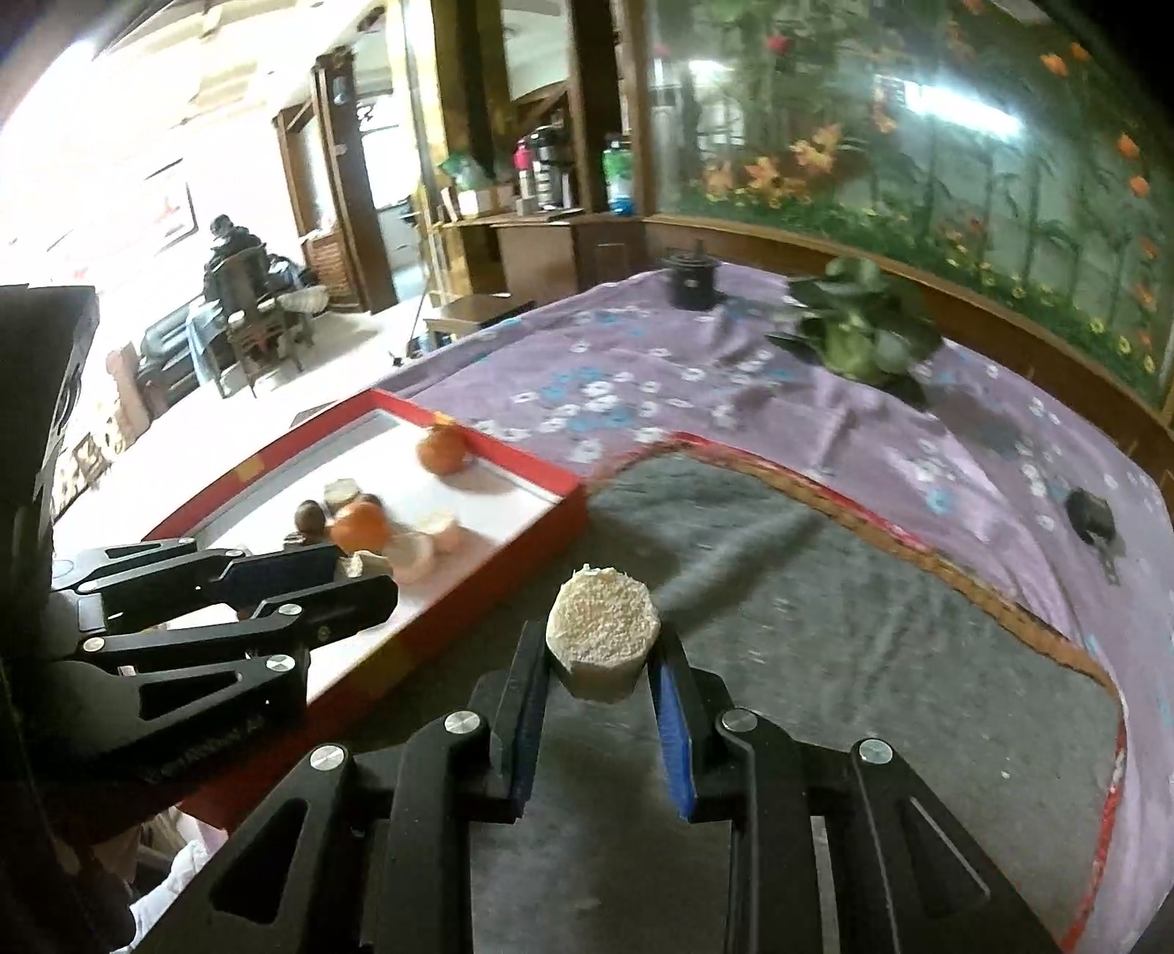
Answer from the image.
Operator: After rotating the image 360 degrees, does the pale round chunk appear to the left of the leafy green plant? Format: JSON
Robot: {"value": "yes"}
Operator: In a horizontally flipped copy of this image, which side of the pale round chunk would the leafy green plant be on, right or left? Format: JSON
Robot: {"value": "left"}
Operator: With focus locked on the leafy green plant, does the black cup sit behind the focus or in front of the focus? Format: JSON
Robot: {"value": "behind the focus"}
